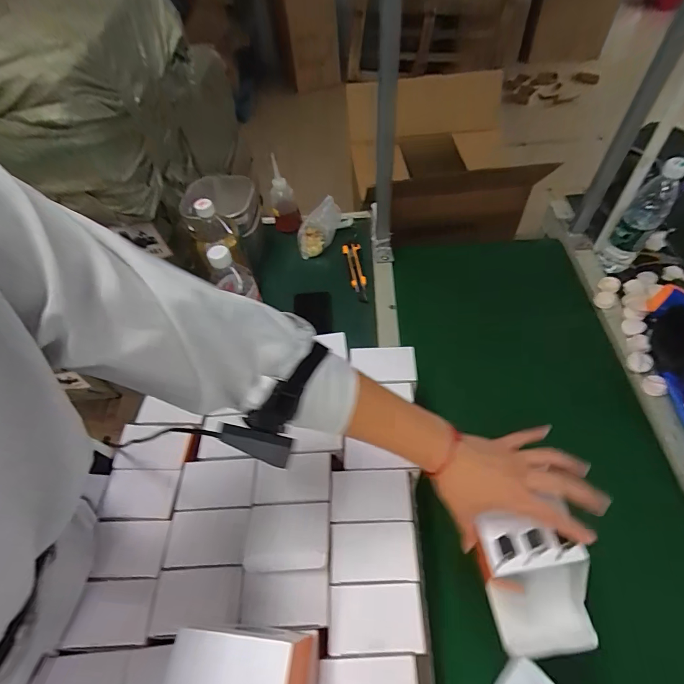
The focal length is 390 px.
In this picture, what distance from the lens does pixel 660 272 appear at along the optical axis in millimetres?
797

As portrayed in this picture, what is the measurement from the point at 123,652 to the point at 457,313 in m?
0.88

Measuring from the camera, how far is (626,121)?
2.421 feet

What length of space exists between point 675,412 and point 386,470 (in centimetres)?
50.5

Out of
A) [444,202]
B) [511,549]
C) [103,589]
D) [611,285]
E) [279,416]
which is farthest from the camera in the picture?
[444,202]

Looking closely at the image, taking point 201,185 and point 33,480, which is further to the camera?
point 201,185

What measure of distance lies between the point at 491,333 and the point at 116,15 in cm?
107.1

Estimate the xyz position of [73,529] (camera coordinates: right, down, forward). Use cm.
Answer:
(-29.5, 20.7, 42.9)

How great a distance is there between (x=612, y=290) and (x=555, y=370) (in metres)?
0.26

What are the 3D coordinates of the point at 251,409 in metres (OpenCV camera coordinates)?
(-0.081, 0.061, 0.347)

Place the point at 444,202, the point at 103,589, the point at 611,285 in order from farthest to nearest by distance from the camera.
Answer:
the point at 444,202 → the point at 611,285 → the point at 103,589

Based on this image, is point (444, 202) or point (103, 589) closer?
point (103, 589)

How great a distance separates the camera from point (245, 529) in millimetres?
467

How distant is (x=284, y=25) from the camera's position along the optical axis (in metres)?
2.27

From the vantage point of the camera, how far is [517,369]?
988mm

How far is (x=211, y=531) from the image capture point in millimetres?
471

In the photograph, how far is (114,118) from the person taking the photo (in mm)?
691

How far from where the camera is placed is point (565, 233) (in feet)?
3.02

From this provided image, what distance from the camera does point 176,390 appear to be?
329mm

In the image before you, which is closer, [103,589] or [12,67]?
[103,589]

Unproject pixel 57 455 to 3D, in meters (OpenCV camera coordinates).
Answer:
(-0.201, 0.081, 0.278)

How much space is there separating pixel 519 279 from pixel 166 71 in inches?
36.16

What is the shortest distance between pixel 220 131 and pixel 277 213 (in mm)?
317
